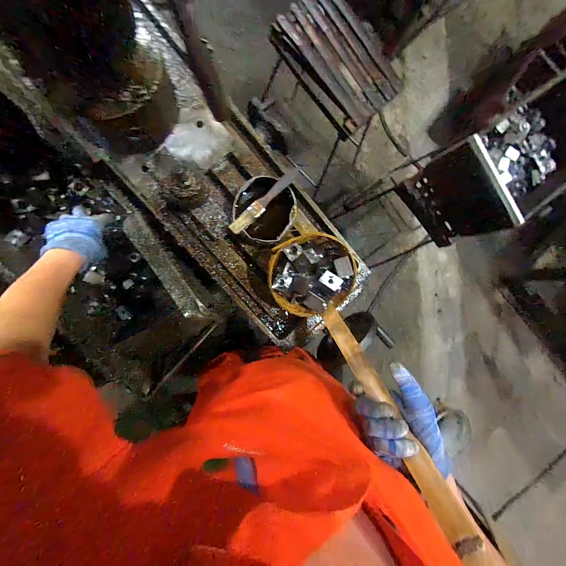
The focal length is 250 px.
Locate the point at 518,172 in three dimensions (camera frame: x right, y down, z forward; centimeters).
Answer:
(61.6, -29.0, 65.8)

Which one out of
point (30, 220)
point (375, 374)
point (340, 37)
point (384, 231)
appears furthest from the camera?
point (384, 231)

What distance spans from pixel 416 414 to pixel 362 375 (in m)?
0.075

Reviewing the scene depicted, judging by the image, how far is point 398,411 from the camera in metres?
0.309

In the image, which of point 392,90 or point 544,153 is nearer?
point 544,153

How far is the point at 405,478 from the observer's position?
27.0cm

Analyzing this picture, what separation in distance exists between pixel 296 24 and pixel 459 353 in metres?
1.800

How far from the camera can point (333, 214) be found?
1.423m

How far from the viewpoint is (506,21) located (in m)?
1.399

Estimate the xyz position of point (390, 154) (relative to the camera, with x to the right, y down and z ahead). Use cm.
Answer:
(62.9, -75.7, 148.0)

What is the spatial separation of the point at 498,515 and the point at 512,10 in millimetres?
2928

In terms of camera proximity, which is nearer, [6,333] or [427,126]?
[6,333]

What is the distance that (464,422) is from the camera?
52.35 inches

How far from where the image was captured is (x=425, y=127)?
1534 millimetres

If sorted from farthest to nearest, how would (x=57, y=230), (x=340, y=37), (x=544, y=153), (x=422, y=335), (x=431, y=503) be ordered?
1. (x=422, y=335)
2. (x=340, y=37)
3. (x=544, y=153)
4. (x=57, y=230)
5. (x=431, y=503)

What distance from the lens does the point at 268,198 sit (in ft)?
1.345

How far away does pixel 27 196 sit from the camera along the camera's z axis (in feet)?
1.542

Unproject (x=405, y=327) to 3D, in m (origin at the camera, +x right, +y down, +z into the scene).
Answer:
(0.755, 0.275, 1.554)

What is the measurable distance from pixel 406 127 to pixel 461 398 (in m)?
1.720

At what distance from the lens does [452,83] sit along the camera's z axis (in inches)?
62.30

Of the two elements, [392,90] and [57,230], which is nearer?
[57,230]

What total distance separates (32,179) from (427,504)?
0.778 meters

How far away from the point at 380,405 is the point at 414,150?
174.4 centimetres
